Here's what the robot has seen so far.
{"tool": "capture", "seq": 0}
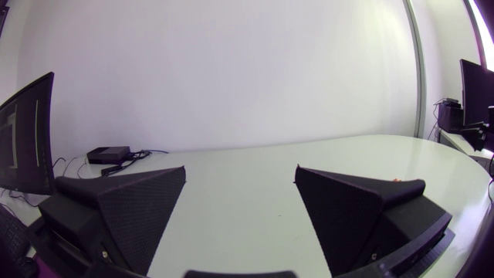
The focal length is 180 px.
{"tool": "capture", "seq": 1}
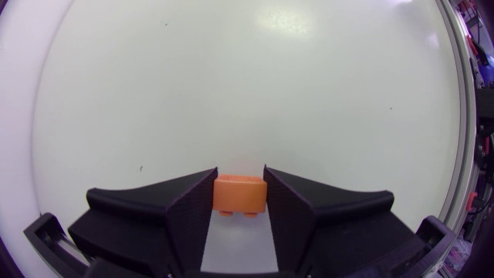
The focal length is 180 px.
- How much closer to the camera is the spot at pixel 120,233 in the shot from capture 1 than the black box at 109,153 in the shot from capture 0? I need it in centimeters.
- 61.6 cm.
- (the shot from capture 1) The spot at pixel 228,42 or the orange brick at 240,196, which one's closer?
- The orange brick at 240,196.
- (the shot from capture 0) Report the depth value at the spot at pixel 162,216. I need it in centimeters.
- 7.4 cm.
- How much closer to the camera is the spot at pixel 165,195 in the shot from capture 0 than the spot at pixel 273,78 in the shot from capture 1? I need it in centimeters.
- 5.6 cm.
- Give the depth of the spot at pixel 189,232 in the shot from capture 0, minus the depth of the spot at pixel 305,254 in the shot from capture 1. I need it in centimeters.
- 26.0 cm.
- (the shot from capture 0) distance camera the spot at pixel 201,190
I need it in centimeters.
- 47.5 cm.
